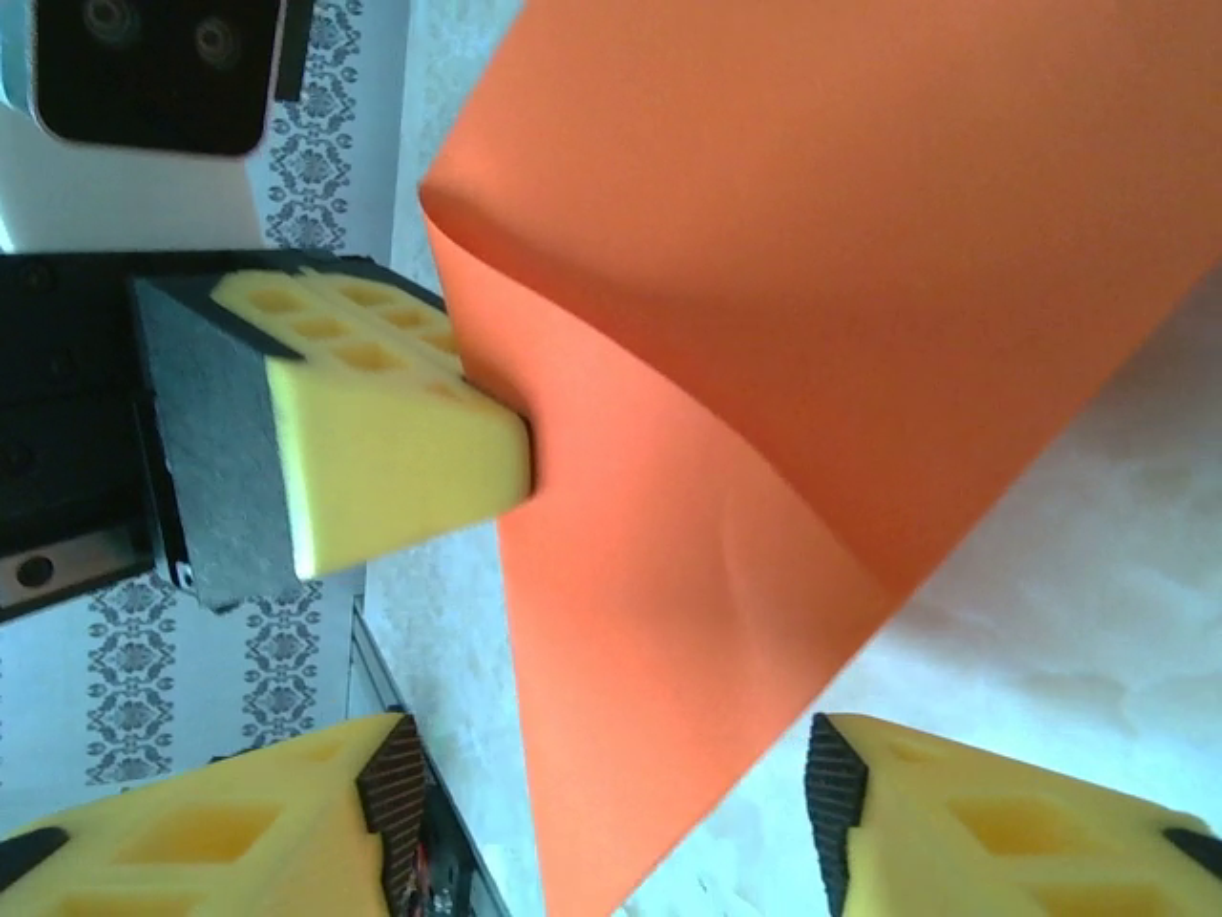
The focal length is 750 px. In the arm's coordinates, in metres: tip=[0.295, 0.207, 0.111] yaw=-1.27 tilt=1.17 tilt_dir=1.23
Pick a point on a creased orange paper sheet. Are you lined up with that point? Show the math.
Creased orange paper sheet: pixel (795, 266)
Where the gripper would land, going straight down: (748, 732)
Gap right in the picture ≈ 0.012 m
Gap up in the picture ≈ 0.062 m
Picture right, in the arm's axes = (cos(yaw), sin(yaw)) = (cos(-1.27), sin(-1.27)) = (0.296, -0.955)
Picture up, in the arm's axes = (-sin(yaw), cos(yaw)) = (0.955, 0.296)
Move = gap right * picture right + gap up * picture up = 0.012 * (0.296, -0.955) + 0.062 * (0.955, 0.296) = (0.063, 0.007) m
New position = tip + move = (0.295, 0.207) + (0.063, 0.007) = (0.358, 0.214) m
Distance to move = sqrt(0.063^2 + 0.007^2) = 0.063 m
Lined up (within 0.02 m)? 0.063 >= 0.02, so no
